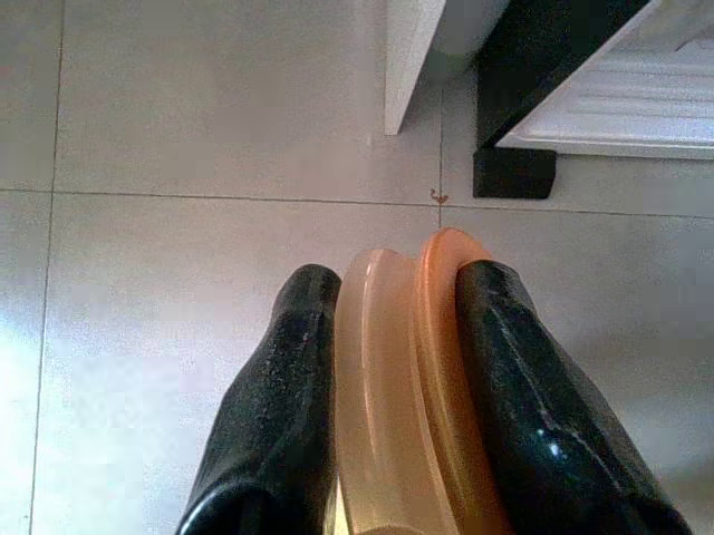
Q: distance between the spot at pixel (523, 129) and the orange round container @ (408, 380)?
My estimate is 63.1 centimeters.
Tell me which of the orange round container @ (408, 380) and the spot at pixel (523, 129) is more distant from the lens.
The spot at pixel (523, 129) is further.
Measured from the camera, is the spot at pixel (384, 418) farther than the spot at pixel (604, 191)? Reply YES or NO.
NO
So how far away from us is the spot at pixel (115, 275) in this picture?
The spot at pixel (115, 275) sits about 67.8 centimeters away.
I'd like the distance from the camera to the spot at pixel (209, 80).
70.6 centimeters from the camera.
